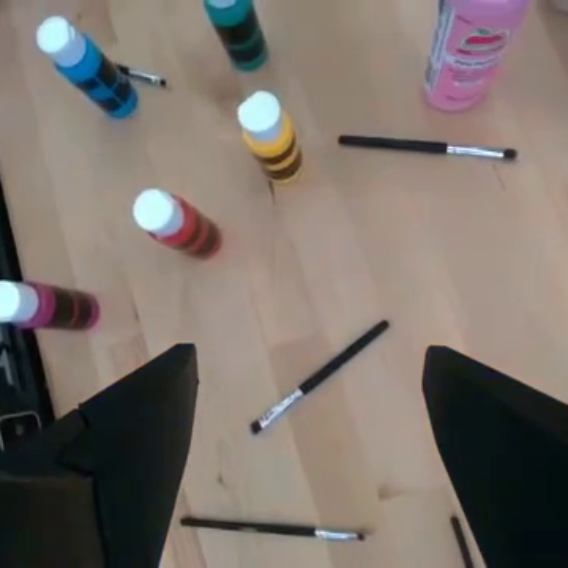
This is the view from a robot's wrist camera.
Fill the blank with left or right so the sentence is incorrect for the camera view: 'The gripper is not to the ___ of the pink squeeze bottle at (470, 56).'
left

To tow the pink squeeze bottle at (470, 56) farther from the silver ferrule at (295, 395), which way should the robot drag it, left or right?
right

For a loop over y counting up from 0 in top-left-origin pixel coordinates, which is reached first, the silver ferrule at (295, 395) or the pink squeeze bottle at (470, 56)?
the pink squeeze bottle

